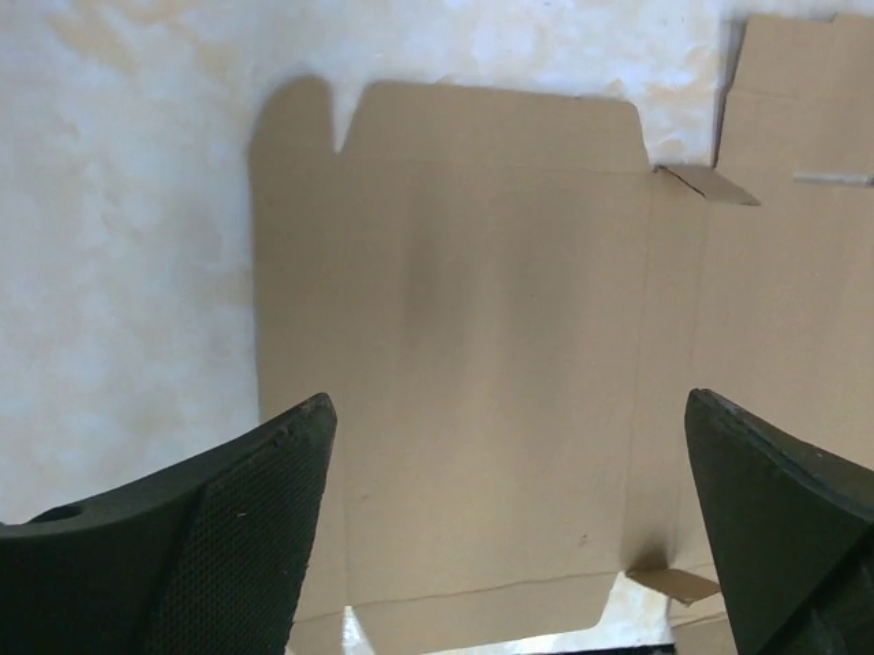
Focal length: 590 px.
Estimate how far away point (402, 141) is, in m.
0.228
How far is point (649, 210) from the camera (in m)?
0.260
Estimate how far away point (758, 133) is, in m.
0.266
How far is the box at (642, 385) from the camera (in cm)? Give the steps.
Physical size ≈ 23.2 cm
Edges: (604, 98), (670, 595)
Size in the image = √((670 - 604)² + (595 - 98)²) = 501 px
Depth = focal length × physical size / size in the image = 590 × 23.2 / 501 = 27.3 cm
